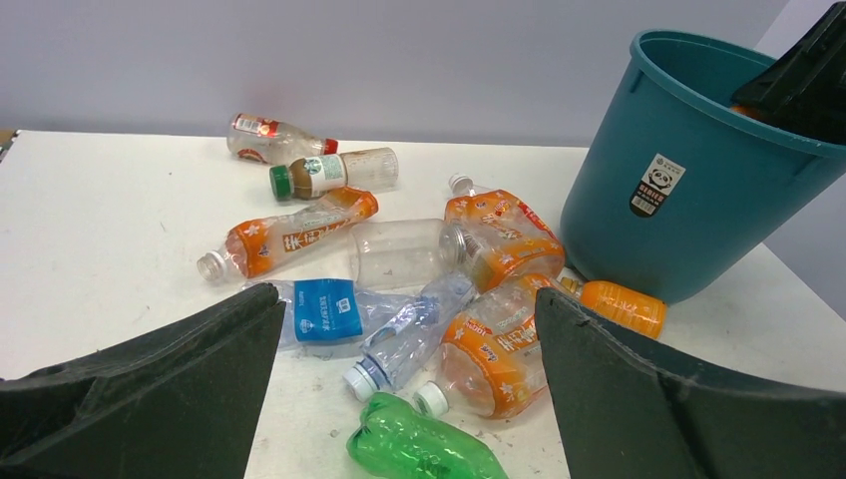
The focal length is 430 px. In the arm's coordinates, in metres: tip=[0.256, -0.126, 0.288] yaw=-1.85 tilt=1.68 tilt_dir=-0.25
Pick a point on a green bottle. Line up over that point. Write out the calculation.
Green bottle: at (406, 446)
Going straight down, the gripper lands: below the image
Offset right in the image ≈ 0.040 m
Offset up in the image ≈ 0.037 m
Image right, in the arm's axes = (cos(yaw), sin(yaw)) = (cos(-1.85), sin(-1.85)) = (-0.276, -0.961)
Image up, in the arm's axes = (-sin(yaw), cos(yaw)) = (0.961, -0.276)
Move = offset right * image right + offset up * image up = 0.040 * (-0.276, -0.961) + 0.037 * (0.961, -0.276) = (0.025, -0.049) m
Goal = tip + move = (0.256, -0.126) + (0.025, -0.049) = (0.281, -0.175) m
Distance to move = sqrt(0.025^2 + (-0.049)^2) = 0.055 m
Lined up already (within 0.02 m)? 0.055 >= 0.02, so no
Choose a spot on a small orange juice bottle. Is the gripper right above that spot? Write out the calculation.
Small orange juice bottle: at (635, 309)
Going straight down, the gripper lands: below the image
Offset right in the image ≈ 0.290 m
Offset up in the image ≈ 0.201 m
Image right, in the arm's axes = (cos(yaw), sin(yaw)) = (cos(-1.85), sin(-1.85)) = (-0.276, -0.961)
Image up, in the arm's axes = (-sin(yaw), cos(yaw)) = (0.961, -0.276)
Move = offset right * image right + offset up * image up = 0.290 * (-0.276, -0.961) + 0.201 * (0.961, -0.276) = (0.113, -0.334) m
Goal = tip + move = (0.256, -0.126) + (0.113, -0.334) = (0.369, -0.460) m
Distance to move = sqrt(0.113^2 + (-0.334)^2) = 0.353 m
Lined up (within 0.02 m)? 0.353 >= 0.02, so no
